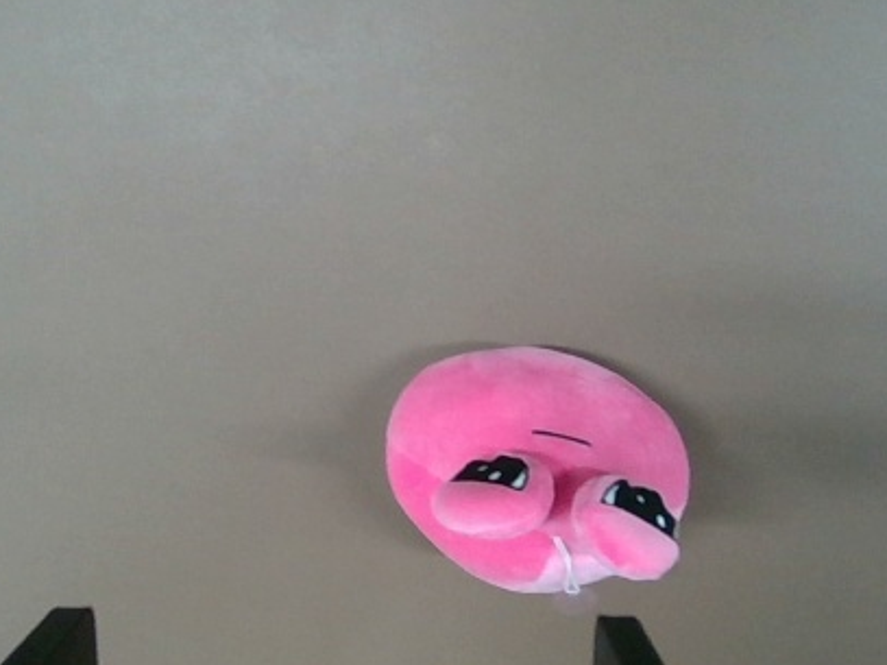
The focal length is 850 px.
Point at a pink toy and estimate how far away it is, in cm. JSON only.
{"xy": [535, 465], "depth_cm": 44.4}
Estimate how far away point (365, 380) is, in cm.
60.1
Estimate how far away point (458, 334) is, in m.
0.583
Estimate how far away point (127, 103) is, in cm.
58.4
